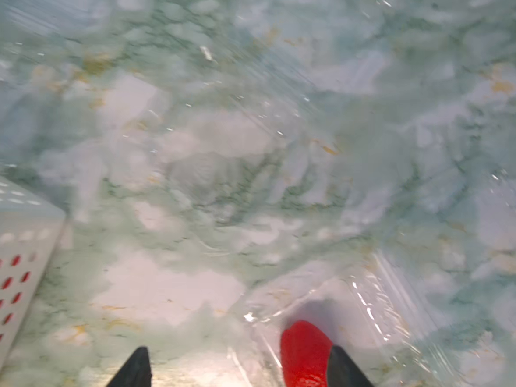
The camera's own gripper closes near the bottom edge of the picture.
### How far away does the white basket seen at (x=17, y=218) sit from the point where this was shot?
Approx. 169 millimeters

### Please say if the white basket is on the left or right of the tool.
Left

